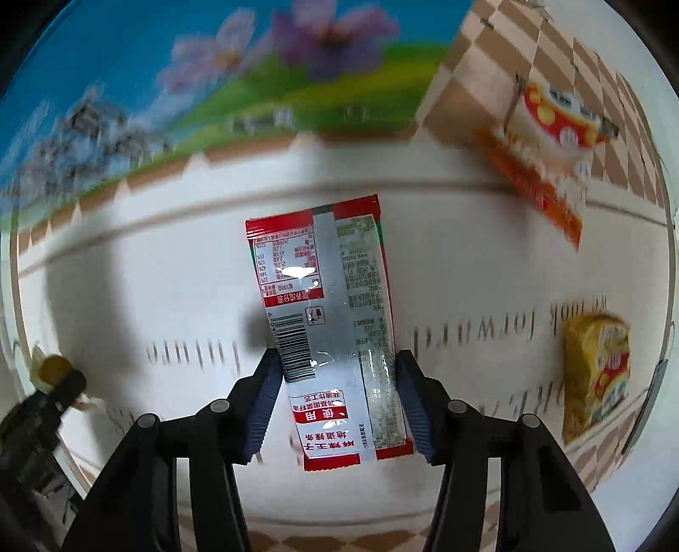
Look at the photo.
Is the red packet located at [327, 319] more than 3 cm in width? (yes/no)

Yes.

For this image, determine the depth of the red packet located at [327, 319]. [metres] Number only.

0.110

